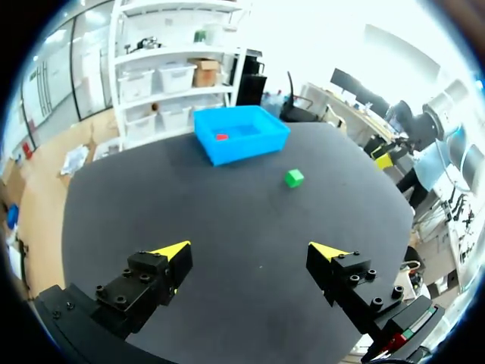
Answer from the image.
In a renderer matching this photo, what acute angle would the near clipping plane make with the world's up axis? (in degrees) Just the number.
47
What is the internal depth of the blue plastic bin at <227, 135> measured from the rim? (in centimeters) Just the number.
6.7
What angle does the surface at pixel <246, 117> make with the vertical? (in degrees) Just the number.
4
